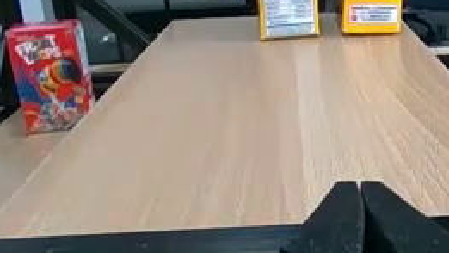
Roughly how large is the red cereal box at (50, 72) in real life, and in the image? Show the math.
Real span ≈ 12.1 cm
Endpoints: (42, 24), (60, 127)
Span in pixels = √((60 - 42)² + (127 - 24)²) = 105 px
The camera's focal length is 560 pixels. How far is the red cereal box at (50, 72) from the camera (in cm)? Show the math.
Distance = focal length · real span / span in pixels = 560 · 12.1 / 105 = 64.5 cm
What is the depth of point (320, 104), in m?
0.291
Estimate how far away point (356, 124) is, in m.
0.266
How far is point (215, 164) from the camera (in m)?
0.231
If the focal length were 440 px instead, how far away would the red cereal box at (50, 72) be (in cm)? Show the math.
Distance = focal length · real span / span in pixels = 440 · 12.1 / 105 = 50.7 cm
